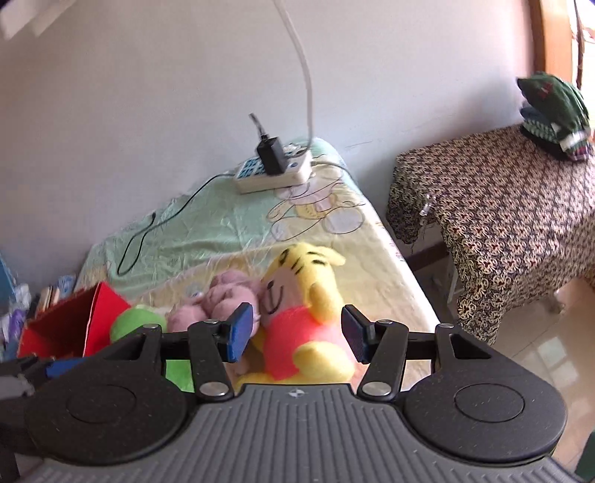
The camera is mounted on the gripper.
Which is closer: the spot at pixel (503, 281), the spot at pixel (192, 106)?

The spot at pixel (503, 281)

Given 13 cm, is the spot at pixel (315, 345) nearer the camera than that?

No

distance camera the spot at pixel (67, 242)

Approximately 68.2 cm

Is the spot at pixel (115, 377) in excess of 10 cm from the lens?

No

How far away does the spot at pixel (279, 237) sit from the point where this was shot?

Approximately 46.6 cm

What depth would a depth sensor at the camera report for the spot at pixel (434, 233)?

Approximately 101.2 cm

